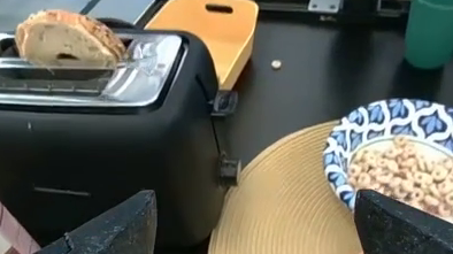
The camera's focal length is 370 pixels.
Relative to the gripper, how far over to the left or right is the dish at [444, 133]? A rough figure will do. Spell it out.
right by two hundred thirty-eight millimetres
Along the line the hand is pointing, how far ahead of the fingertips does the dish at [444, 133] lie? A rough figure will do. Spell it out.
two hundred ninety-eight millimetres
